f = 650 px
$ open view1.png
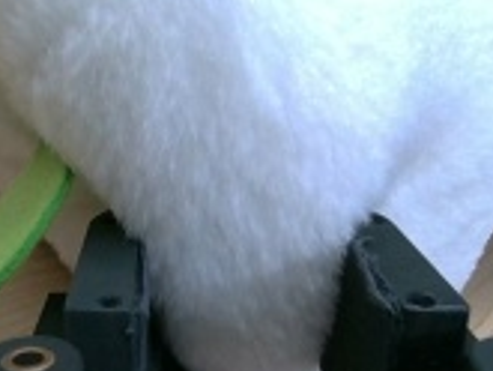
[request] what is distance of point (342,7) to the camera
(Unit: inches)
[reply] 3.6 inches
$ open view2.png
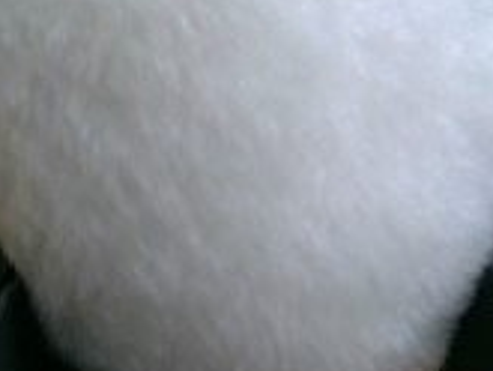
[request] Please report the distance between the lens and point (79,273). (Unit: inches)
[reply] 2.8 inches
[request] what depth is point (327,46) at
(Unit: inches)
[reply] 2.6 inches
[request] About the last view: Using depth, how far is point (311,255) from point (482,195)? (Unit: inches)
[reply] 0.8 inches
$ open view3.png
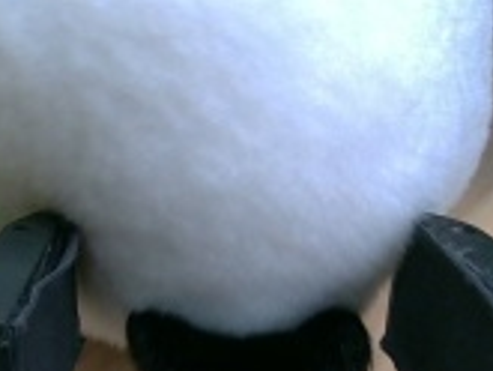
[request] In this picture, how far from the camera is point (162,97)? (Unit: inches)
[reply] 3.7 inches
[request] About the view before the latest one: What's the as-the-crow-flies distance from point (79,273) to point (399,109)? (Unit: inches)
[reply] 1.5 inches
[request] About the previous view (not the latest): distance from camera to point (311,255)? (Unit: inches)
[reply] 2.7 inches
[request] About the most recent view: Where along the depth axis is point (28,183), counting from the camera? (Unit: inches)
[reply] 3.5 inches
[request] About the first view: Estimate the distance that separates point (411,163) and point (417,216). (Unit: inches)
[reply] 0.4 inches
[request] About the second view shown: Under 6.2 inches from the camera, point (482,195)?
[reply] yes
